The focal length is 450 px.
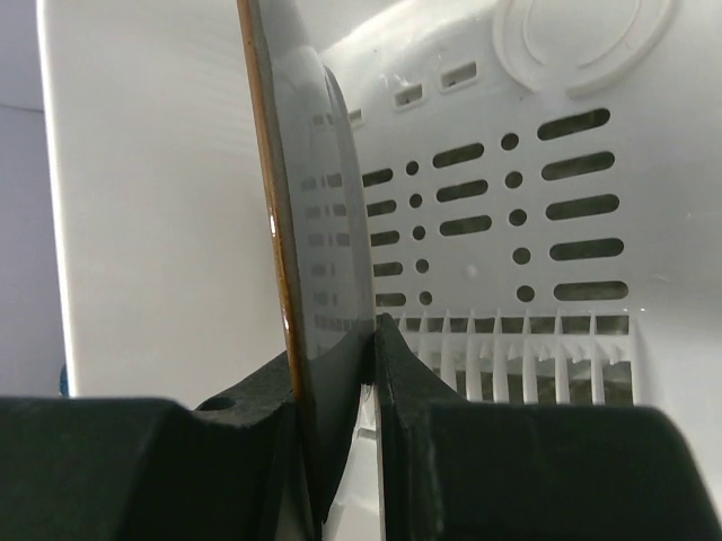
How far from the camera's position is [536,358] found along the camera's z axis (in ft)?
0.706

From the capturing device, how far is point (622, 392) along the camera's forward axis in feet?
0.625

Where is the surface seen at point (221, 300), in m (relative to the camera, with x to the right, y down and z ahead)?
(-0.085, 0.019, 0.255)

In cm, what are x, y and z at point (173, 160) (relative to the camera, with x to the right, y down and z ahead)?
(-10.6, -5.8, 23.9)

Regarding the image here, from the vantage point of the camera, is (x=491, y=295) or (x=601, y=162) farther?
(x=491, y=295)

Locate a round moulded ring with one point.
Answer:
[586,45]

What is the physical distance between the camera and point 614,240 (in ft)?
0.636

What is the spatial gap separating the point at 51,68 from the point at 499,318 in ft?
0.799

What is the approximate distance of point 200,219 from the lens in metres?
0.249

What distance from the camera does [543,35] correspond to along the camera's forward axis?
0.665 feet

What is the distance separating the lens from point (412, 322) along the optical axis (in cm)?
26.3

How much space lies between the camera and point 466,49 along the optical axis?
0.749 feet

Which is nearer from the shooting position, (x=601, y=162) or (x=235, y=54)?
(x=601, y=162)

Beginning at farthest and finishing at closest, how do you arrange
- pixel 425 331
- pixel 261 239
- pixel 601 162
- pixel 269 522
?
pixel 261 239
pixel 425 331
pixel 601 162
pixel 269 522

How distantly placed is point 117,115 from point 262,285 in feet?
0.390

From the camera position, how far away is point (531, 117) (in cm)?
20.8

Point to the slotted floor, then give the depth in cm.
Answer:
[530, 225], 21.3 cm

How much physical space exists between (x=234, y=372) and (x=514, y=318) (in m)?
0.160

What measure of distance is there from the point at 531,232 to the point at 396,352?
13.5cm
